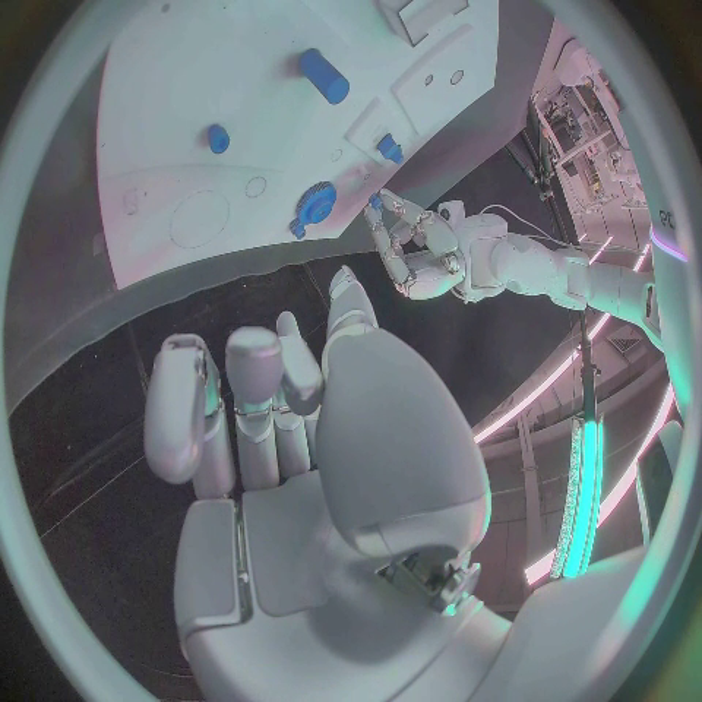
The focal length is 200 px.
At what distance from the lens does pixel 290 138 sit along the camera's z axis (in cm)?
13.9

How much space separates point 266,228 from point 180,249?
4.58 inches

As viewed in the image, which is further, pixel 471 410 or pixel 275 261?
pixel 471 410

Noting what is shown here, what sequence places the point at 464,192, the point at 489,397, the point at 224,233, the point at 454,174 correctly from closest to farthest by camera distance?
1. the point at 224,233
2. the point at 454,174
3. the point at 464,192
4. the point at 489,397

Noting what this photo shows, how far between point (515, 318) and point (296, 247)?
0.95 m

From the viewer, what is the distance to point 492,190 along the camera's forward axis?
0.47 metres

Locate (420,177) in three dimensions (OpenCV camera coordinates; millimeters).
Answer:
(174, -315, 363)

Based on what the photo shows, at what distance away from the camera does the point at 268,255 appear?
0.970 ft

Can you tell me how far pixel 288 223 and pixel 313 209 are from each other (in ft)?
0.15

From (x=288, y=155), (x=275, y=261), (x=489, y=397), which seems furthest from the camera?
(x=489, y=397)

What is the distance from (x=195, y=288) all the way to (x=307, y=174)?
19.7cm

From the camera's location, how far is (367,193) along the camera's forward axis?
318mm

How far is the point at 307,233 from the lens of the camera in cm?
32.2

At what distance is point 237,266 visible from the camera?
26.2 cm

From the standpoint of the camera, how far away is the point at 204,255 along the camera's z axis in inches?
7.52

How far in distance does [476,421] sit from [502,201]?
36.15 inches

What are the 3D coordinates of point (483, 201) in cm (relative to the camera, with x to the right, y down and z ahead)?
(47.4, -40.7, 49.7)

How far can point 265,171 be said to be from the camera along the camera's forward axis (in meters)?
0.16

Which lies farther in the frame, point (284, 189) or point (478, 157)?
point (478, 157)

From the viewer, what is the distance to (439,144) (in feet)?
0.86

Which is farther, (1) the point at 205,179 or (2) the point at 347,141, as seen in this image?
(2) the point at 347,141

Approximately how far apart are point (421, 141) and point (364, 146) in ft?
0.42

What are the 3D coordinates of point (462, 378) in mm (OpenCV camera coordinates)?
(608, 116, 896)
